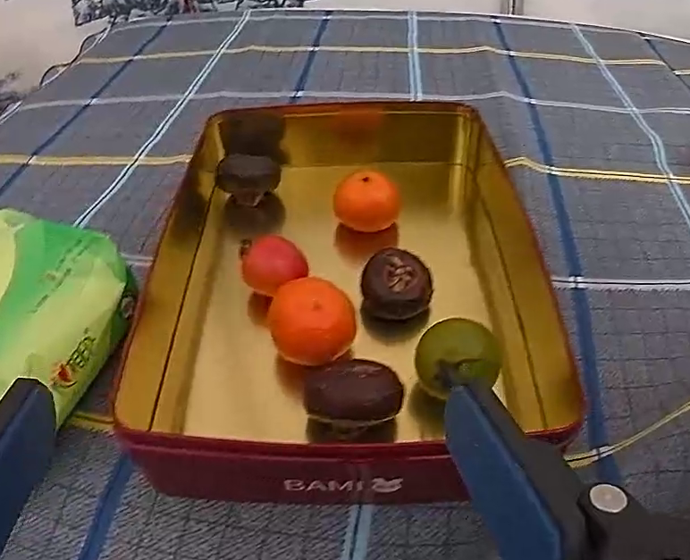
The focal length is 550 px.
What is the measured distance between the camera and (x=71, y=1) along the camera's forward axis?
720mm

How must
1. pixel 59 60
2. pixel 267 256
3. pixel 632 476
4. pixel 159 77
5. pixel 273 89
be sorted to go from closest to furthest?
pixel 632 476 → pixel 267 256 → pixel 273 89 → pixel 159 77 → pixel 59 60

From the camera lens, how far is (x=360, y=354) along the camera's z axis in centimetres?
26.6

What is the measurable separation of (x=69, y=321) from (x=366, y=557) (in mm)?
162

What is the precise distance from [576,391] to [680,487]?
0.216 ft

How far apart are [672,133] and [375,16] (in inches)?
14.82

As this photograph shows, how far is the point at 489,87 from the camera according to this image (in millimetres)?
467

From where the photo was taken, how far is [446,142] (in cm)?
36.1

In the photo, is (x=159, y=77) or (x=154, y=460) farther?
(x=159, y=77)

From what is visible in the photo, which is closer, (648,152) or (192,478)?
(192,478)

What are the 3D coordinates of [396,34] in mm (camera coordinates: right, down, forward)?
(64, -268, 564)

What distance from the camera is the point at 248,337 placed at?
273 millimetres

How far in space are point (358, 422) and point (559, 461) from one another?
0.134 meters

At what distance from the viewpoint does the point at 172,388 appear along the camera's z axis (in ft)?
0.807

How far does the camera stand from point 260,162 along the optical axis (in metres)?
0.328

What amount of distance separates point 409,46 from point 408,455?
0.467m

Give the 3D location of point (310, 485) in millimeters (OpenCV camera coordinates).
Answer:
(-11, 77, 197)

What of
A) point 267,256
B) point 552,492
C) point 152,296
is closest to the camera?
point 552,492

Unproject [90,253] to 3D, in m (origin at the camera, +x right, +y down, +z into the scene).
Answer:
(-0.122, -0.012, 0.246)

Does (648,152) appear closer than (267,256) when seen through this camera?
No

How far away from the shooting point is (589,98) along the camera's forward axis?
17.87 inches

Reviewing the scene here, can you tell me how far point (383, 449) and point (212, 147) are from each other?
0.766ft

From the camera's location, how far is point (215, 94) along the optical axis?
1.535ft
